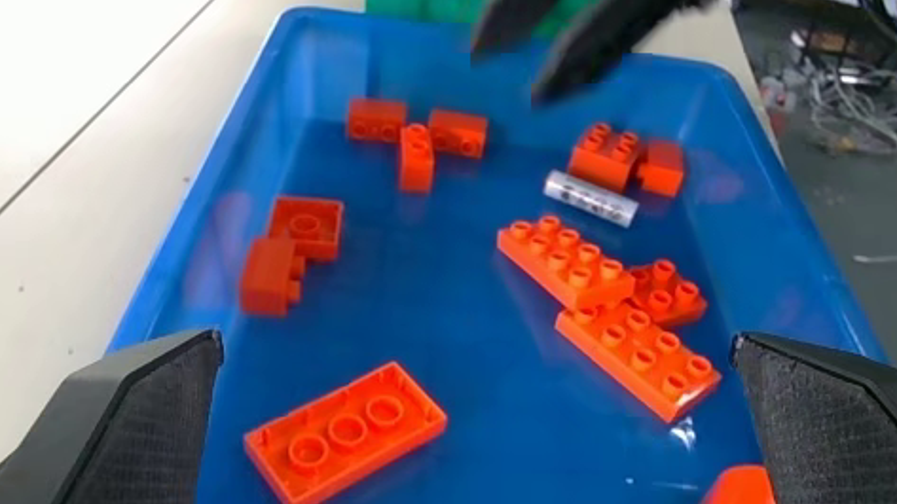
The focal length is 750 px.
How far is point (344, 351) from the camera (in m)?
0.271
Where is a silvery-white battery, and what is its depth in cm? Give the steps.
Position in the image: (567, 190)
Edge pixels: (546, 180), (632, 215)
Span in pixels = √((632 - 546)² + (215 - 180)²) = 93 px
True span ≈ 4.3 cm
Distance from the camera = focal length · true span / span in pixels = 750 · 4.3 / 93 = 34.7 cm
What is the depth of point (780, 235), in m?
0.279
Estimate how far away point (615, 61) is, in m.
0.320
